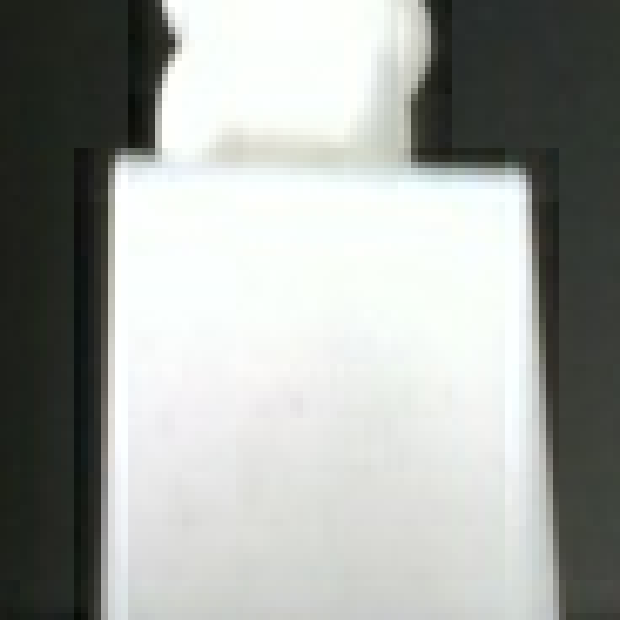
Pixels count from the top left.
[INFO] camera-to-point (x=569, y=104) distance: 18.6 centimeters
[INFO] point (x=90, y=50) camera distance: 16.8 centimeters
[INFO] point (x=50, y=603) ↔ point (x=117, y=16) distance: 5.4 centimeters
[INFO] direct distance point (x=569, y=104)–point (x=421, y=97): 2.7 centimeters
